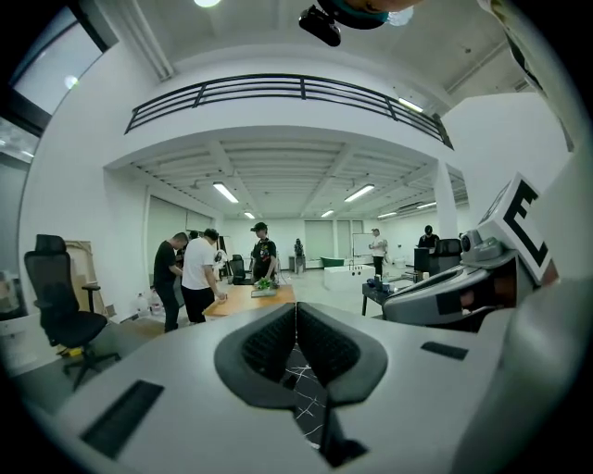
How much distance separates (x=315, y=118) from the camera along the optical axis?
1.33m

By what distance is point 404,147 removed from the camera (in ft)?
4.92

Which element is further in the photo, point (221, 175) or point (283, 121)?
point (221, 175)

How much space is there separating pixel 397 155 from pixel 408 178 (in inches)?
43.79

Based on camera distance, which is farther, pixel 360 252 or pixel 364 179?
pixel 360 252

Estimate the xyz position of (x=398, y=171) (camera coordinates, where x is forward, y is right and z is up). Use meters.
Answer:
(2.698, 2.413, 1.509)

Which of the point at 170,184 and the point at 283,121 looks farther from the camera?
the point at 170,184

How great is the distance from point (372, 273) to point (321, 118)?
448.2 centimetres

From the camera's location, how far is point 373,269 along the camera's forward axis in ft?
13.82

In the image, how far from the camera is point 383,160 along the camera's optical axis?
233.8 centimetres

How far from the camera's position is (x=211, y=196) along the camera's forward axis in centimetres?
404.0

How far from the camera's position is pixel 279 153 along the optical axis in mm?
2205

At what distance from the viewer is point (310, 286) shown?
14.863ft

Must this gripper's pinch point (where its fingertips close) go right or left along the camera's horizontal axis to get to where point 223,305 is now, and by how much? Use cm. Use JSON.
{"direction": "left", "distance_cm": 89.7}

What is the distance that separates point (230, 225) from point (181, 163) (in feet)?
13.11

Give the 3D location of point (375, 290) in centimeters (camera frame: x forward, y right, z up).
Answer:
(158.6, 101.5, -70.2)

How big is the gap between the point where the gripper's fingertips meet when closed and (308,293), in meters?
4.22

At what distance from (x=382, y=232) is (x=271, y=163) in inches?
215.10

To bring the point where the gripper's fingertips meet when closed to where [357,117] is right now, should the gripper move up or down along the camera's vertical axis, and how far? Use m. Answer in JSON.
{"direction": "up", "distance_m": 1.581}

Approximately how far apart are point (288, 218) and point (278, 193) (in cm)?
178.1

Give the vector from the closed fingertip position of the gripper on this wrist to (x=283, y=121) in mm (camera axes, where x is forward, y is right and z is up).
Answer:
(1181, -155, 1313)

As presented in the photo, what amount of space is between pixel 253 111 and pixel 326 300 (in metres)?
4.01

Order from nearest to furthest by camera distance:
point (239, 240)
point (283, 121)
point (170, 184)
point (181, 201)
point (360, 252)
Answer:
point (283, 121) → point (170, 184) → point (181, 201) → point (360, 252) → point (239, 240)

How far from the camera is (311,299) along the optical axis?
138.75 inches

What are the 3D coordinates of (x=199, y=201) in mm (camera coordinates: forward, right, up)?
(4326, -3432, 1219)

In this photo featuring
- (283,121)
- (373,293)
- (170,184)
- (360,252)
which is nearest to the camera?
(283,121)

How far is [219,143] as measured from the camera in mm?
1701
